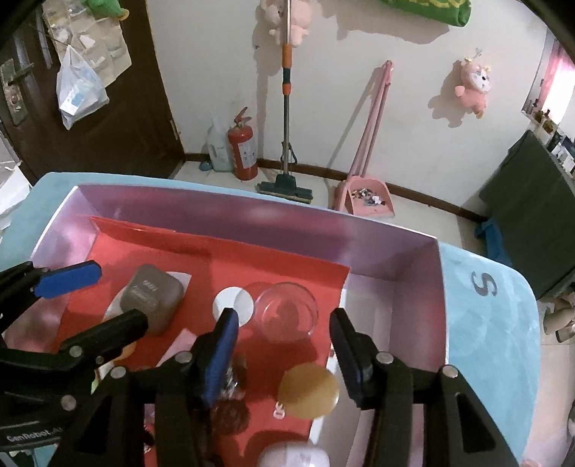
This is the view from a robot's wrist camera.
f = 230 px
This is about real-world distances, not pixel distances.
Distance of the spot at pixel (439, 200) relative to the spot at pixel (339, 271)? A rough figure will do.
Answer: 1342 mm.
Compute the depth of the spot at pixel (104, 231) in camera coordinates. A rough figure will do.
Answer: 193 mm.
How far does the camera sit from the spot at pixel (240, 419)? A rough figure will do.
Answer: 102 mm.
How much distance separates the camera from the spot at pixel (339, 271)? A rough figure will do.
Answer: 155 mm.
